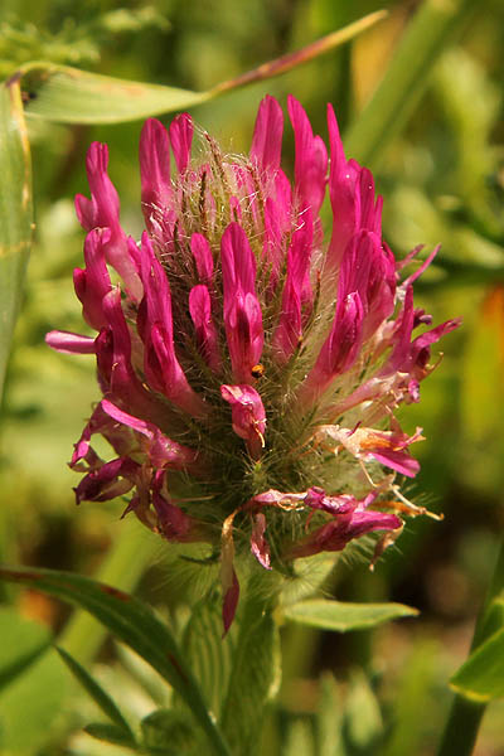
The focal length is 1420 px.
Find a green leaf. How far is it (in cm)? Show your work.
Position in the image: (143, 97)
Endpoints: (27, 107), (384, 14)
Span in pixels = sqrt((384 - 27)**2 + (107 - 14)**2) = 369 px
Actual span ~ 2.6 cm
Depth = focal length * actual span / span in pixels = 1420 * 2.6 / 369 = 10.0 cm
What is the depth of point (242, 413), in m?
0.082
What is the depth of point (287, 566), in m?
0.086
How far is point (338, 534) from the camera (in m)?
0.082
